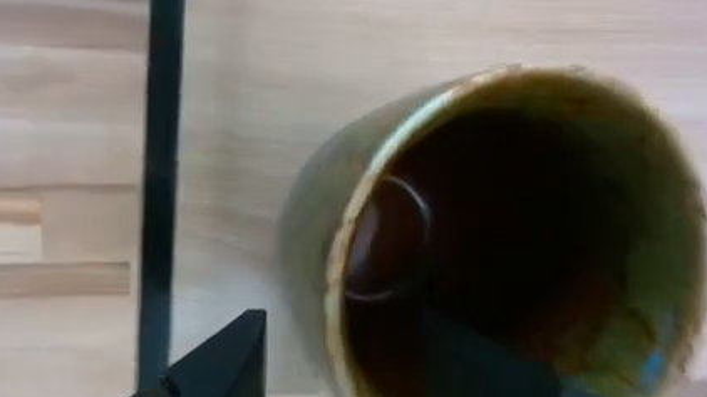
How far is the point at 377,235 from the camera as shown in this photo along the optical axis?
0.218m

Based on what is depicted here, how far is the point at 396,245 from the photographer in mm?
220

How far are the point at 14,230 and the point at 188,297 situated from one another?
0.569 ft

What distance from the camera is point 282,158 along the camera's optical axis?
0.212 m

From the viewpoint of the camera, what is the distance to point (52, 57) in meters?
0.308

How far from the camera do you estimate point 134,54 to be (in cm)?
32.3

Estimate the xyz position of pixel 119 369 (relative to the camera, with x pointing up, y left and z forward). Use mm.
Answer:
(-111, 152, 331)

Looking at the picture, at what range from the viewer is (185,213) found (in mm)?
203

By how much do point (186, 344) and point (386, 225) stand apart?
92 millimetres

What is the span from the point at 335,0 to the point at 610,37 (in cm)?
12.5

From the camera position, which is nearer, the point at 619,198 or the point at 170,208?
the point at 619,198

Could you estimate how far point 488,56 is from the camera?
237 mm

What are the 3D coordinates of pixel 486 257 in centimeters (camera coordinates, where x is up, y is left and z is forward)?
(-2.1, -4.7, 20.0)

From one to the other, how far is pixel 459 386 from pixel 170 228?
5.61 inches

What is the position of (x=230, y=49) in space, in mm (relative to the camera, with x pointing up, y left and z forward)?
(56, 47, 204)

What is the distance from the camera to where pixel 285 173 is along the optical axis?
0.699ft

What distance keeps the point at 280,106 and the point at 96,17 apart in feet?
0.579

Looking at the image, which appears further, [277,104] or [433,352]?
[277,104]

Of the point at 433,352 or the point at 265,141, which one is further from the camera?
the point at 265,141

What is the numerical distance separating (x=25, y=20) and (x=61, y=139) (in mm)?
69

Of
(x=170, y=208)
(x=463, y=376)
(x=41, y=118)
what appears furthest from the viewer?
(x=41, y=118)

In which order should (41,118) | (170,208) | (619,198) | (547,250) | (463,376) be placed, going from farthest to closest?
(41,118), (170,208), (547,250), (619,198), (463,376)

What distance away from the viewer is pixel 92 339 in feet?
1.064
